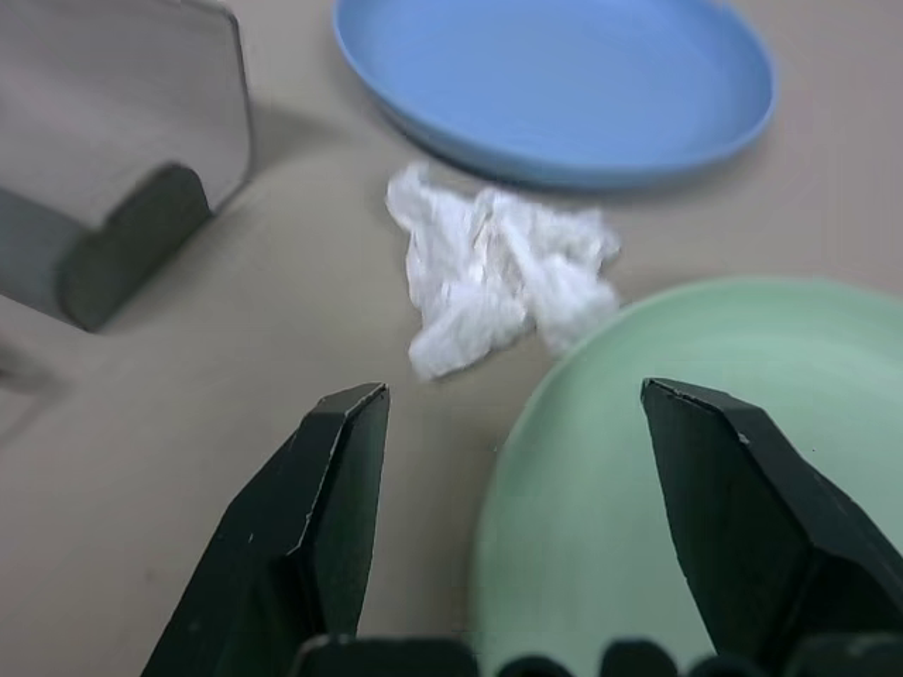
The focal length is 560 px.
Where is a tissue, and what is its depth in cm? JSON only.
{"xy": [502, 267], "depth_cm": 16.5}
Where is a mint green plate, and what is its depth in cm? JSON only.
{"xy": [574, 560], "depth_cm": 12.2}
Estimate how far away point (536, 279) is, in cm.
16.3
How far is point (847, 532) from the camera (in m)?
0.062
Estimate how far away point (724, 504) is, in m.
0.075
